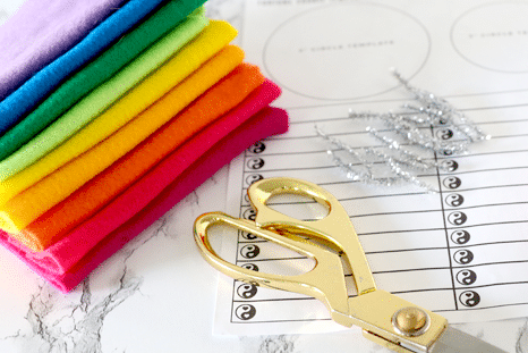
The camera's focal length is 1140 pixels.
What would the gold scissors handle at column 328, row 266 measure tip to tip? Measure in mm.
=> At its longest, the gold scissors handle at column 328, row 266 measures roughly 107 mm.
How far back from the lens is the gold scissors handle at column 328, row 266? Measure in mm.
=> Relative to the camera, the gold scissors handle at column 328, row 266 sits at a depth of 469 mm.
